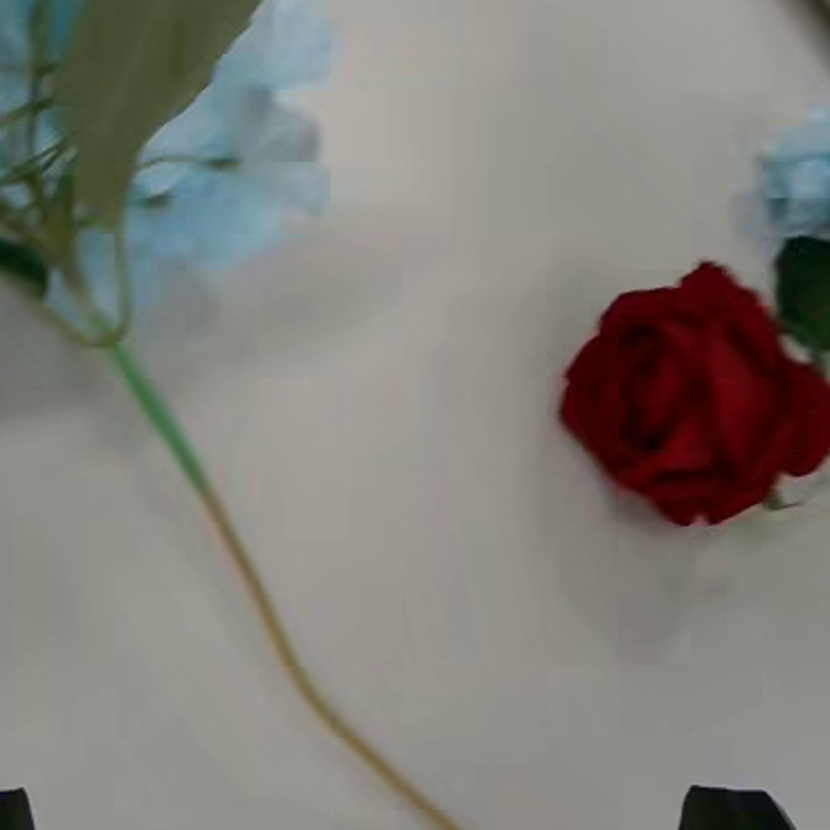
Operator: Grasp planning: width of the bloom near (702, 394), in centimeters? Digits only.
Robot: 7.4
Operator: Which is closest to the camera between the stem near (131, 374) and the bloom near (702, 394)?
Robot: stem
